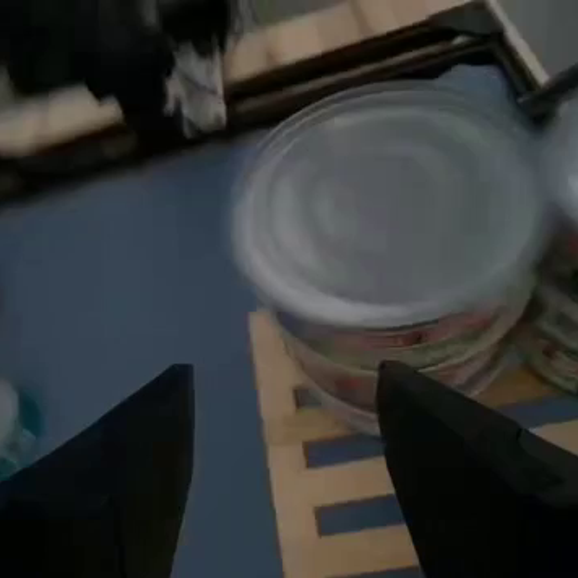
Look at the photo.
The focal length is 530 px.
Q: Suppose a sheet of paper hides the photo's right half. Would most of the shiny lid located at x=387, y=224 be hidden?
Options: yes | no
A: yes
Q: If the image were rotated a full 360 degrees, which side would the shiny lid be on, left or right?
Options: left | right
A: right
